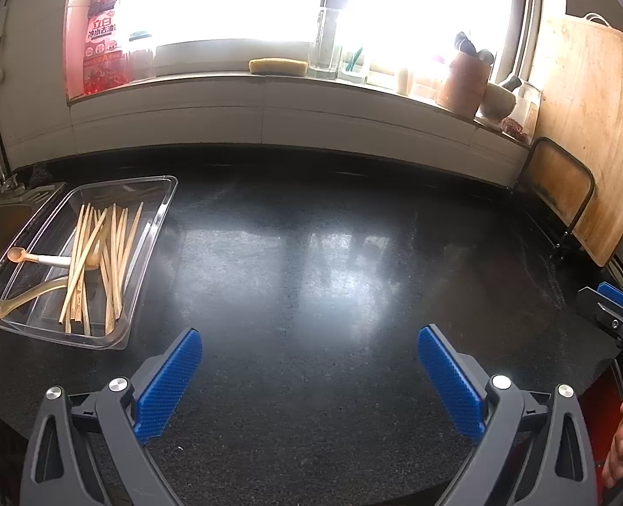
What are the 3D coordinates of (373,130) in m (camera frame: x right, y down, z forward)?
(0.121, -0.237, 0.472)

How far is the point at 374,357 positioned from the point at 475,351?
5.12 inches

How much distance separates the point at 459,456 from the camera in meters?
0.162

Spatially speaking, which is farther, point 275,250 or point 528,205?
point 528,205

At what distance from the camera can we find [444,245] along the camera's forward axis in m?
0.388

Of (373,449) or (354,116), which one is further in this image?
(354,116)

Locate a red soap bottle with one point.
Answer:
[103, 36]

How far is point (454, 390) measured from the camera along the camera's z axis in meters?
0.077

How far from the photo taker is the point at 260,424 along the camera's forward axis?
0.177m

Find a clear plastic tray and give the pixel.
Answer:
[159,213]

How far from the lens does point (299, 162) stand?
49.4cm

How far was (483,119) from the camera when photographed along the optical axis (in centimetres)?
46.3

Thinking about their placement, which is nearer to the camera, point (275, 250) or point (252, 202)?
point (275, 250)

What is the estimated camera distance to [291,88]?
0.407m

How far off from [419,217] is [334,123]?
23.3cm

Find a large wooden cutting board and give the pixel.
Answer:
(592,136)

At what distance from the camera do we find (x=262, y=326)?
24.6cm

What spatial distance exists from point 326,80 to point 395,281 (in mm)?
365

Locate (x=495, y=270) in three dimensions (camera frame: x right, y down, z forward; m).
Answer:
(0.305, 0.028, 0.366)

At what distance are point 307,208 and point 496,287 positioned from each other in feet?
1.055
